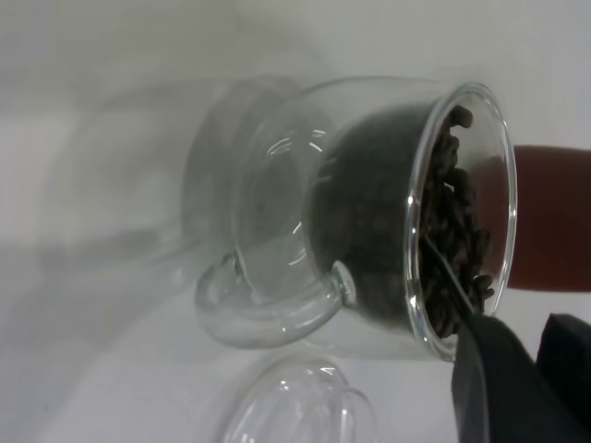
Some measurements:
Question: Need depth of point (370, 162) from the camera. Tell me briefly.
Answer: About 0.163 m from the camera.

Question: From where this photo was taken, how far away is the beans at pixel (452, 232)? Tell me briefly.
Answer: Maybe 0.193 m.

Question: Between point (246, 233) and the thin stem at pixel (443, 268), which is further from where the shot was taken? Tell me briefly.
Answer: My answer is point (246, 233).

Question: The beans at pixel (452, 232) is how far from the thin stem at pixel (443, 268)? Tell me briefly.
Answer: Around 0.022 m.

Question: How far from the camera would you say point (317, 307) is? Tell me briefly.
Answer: Depth: 0.252 m.

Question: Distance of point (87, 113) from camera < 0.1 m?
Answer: No

